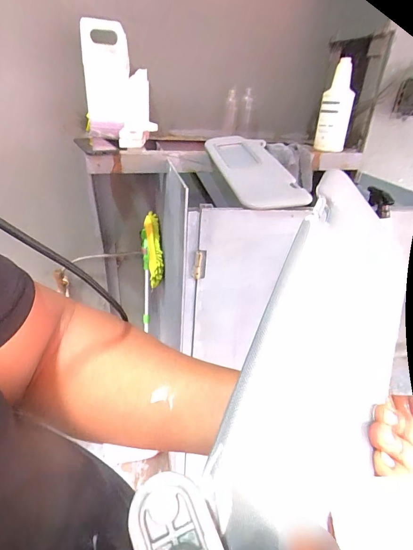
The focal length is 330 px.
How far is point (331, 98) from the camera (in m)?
0.90
